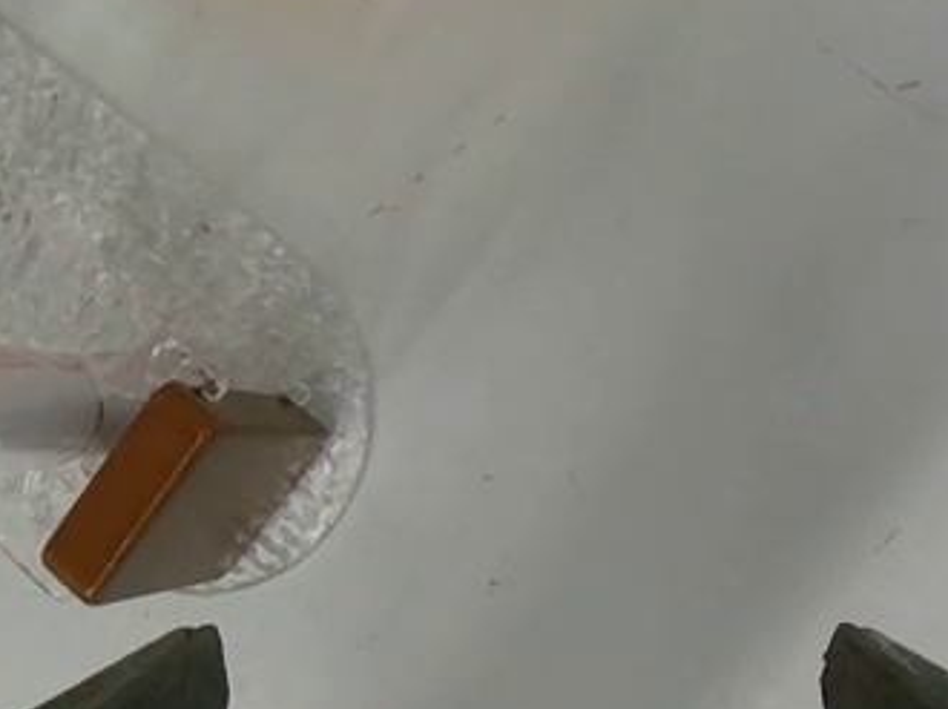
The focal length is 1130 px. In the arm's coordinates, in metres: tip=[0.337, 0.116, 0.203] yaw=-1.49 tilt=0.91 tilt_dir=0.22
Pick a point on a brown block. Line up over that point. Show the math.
Brown block: at (202, 472)
Where the gripper would land: (645, 582)
Error right in the image: about -0.102 m
Error up in the image: about 0.030 m
Image right, in the arm's axes = (cos(yaw), sin(yaw)) = (cos(-1.49), sin(-1.49)) = (0.081, -0.997)
Image up, in the arm's axes = (-sin(yaw), cos(yaw)) = (0.997, 0.081)
Move = error right * image right + error up * image up = -0.102 * (0.081, -0.997) + 0.030 * (0.997, 0.081) = (0.022, 0.104) m
Goal = tip + move = (0.337, 0.116) + (0.022, 0.104) = (0.359, 0.220) m
Length of the move = sqrt(0.022^2 + 0.104^2) = 0.106 m
Lined up to begin with (within 0.02 m)? 0.106 >= 0.02, so no
